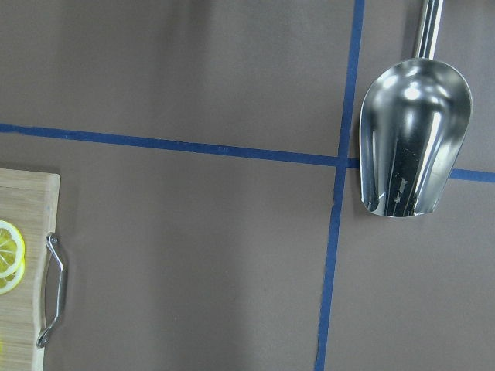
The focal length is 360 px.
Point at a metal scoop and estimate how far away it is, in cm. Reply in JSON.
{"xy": [416, 108], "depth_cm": 32.1}
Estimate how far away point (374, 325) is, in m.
0.36
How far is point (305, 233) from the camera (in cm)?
36.4
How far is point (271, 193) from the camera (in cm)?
36.6
